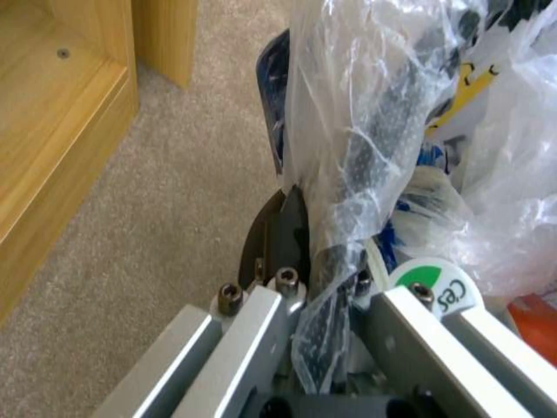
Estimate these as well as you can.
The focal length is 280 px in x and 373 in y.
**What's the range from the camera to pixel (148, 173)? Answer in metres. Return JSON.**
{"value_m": 0.439}

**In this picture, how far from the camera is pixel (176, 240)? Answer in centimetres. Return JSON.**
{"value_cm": 41.9}

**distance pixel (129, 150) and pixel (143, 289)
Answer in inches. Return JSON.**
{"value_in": 6.7}

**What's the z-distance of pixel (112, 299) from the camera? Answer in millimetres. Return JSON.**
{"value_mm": 365}

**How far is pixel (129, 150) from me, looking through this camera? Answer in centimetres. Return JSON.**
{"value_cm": 44.1}

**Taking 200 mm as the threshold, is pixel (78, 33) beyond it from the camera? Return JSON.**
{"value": true}

